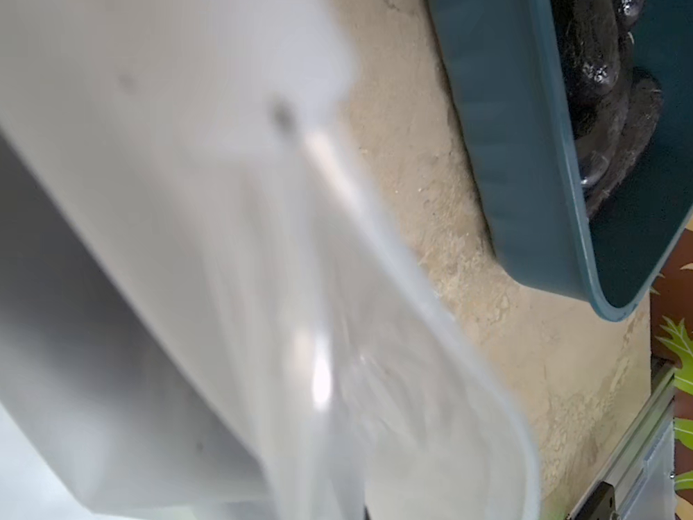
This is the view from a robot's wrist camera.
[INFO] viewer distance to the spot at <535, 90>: 211 mm
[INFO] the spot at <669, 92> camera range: 373 mm
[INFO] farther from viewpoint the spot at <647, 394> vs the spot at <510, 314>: The spot at <647, 394>
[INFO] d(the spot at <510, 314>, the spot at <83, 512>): 273 mm
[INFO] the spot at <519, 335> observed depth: 341 mm
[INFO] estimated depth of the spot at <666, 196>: 346 mm
